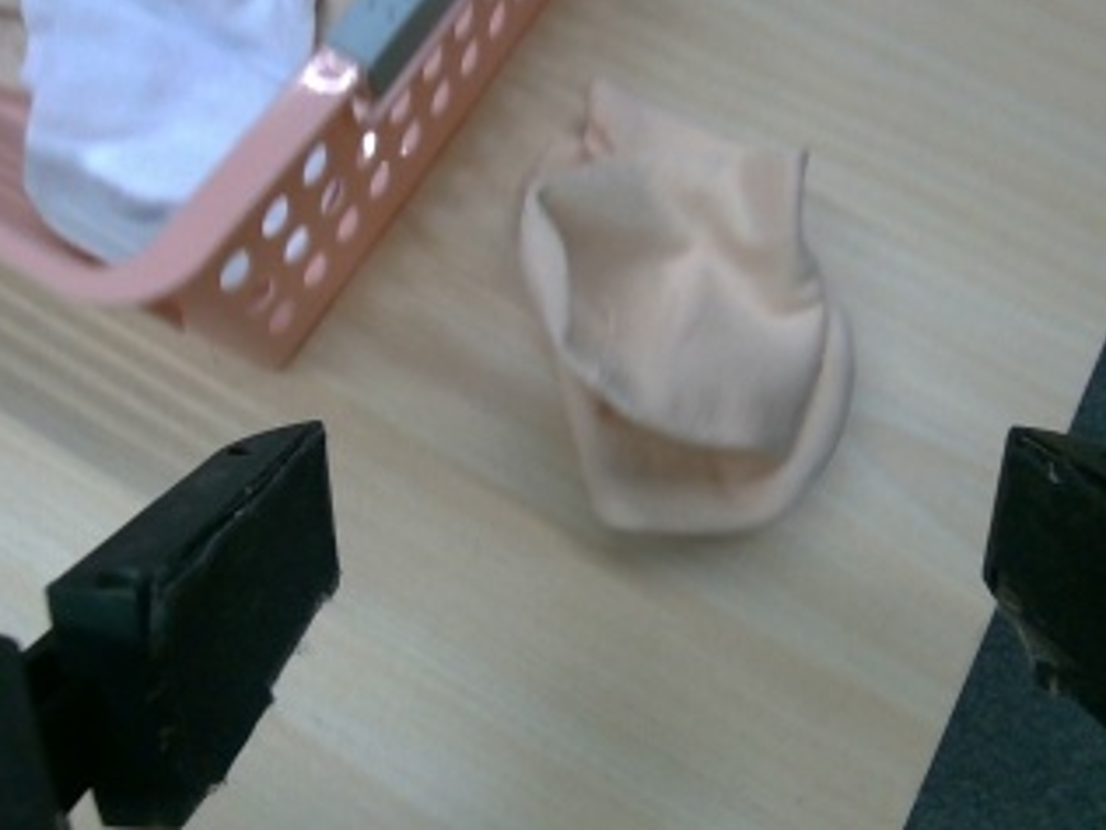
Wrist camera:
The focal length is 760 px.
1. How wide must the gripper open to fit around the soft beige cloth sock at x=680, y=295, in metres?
0.082 m wide.
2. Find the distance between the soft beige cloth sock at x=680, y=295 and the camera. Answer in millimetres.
The depth is 225 mm.
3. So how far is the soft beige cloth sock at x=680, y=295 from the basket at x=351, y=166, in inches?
Approximately 3.8 in.
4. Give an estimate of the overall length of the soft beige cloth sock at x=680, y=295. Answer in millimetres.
I'd put the soft beige cloth sock at x=680, y=295 at 135 mm.
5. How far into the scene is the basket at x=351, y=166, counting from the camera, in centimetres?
Looks like 18.6 cm.
